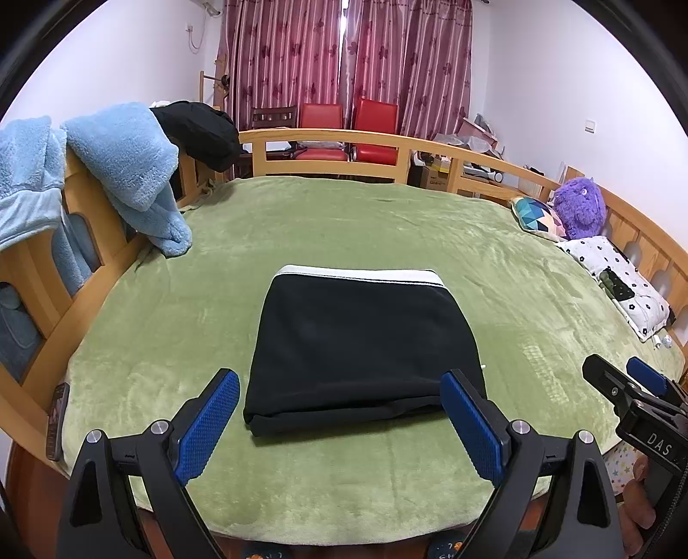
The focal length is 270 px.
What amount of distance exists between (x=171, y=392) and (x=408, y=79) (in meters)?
2.735

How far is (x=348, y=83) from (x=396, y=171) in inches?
57.53

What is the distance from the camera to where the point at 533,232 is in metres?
0.961

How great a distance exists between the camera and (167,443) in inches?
2.54

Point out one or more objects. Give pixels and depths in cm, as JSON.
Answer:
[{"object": "pants", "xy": [361, 344], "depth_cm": 36.8}, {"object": "white waistband", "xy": [361, 275], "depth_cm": 46.2}]

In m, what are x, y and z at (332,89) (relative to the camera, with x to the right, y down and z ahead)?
(-0.068, -1.851, 1.812)

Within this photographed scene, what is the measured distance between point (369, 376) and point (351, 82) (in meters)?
2.457

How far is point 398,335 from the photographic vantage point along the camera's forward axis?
38.1 centimetres

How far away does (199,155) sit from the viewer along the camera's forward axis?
73.4 cm

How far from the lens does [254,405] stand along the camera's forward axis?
0.281 meters

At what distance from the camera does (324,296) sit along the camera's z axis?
43.0 centimetres

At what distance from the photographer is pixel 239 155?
83.1 centimetres

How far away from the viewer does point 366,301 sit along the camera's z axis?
0.426 m

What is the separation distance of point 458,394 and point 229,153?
0.972 m

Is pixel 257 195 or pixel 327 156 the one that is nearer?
pixel 257 195

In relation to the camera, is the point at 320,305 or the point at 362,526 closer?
the point at 362,526

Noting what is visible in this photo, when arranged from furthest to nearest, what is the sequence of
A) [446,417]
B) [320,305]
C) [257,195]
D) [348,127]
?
[348,127] → [257,195] → [320,305] → [446,417]

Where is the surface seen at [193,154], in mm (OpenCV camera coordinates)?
(-516, -509, 732)
